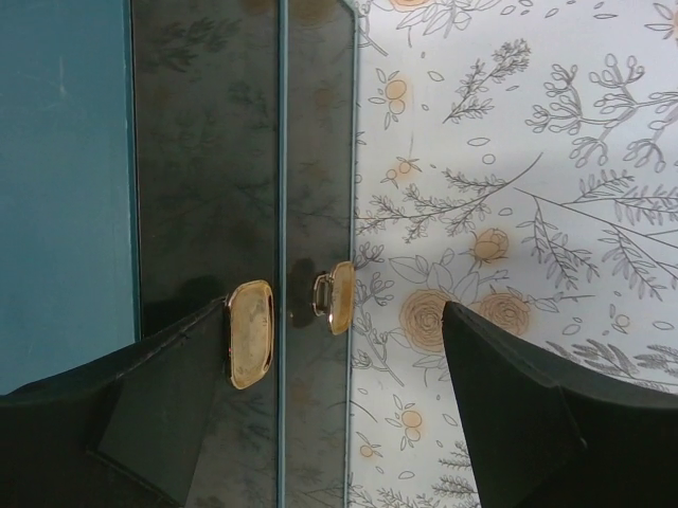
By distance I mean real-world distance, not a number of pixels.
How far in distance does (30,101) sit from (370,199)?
17.3 centimetres

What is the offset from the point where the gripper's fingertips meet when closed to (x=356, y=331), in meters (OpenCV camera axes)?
(0.013, 0.029, 0.123)

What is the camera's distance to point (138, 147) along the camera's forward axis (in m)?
0.122

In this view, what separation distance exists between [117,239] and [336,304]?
11.7 centimetres

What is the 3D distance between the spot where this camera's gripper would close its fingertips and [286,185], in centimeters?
7.2

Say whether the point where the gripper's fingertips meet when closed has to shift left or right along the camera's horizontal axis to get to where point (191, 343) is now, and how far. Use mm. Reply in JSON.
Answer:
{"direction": "left", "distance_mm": 38}

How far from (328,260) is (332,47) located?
0.118 metres

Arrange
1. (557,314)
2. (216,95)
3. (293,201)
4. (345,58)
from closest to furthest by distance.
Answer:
(216,95) < (293,201) < (557,314) < (345,58)

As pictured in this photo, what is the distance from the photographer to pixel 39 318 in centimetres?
15.1

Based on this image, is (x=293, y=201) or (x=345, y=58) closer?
(x=293, y=201)

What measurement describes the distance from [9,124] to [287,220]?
11.0 cm

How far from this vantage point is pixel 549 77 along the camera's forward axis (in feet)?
0.689

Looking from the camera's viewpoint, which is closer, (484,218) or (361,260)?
(484,218)

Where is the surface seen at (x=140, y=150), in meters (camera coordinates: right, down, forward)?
(-0.059, -0.032, 0.123)

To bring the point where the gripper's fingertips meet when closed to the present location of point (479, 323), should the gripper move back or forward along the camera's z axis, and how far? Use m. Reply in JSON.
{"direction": "back", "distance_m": 0.030}

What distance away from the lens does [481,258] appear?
0.765 feet

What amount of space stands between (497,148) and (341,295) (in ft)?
0.380

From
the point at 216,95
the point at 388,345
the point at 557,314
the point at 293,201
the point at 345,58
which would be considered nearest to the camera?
the point at 216,95

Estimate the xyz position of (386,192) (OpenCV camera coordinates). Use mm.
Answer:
(28, -41, 254)

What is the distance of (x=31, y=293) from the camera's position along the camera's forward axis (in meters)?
0.151

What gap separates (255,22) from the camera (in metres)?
0.164

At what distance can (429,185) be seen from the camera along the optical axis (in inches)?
9.53

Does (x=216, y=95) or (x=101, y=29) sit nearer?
(x=101, y=29)

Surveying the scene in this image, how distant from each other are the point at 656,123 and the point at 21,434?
0.251 metres

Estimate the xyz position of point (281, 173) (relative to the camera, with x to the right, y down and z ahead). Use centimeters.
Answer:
(-2.6, -3.9, 18.8)

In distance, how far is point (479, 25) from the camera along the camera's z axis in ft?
0.728

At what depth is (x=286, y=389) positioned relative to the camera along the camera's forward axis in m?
0.204
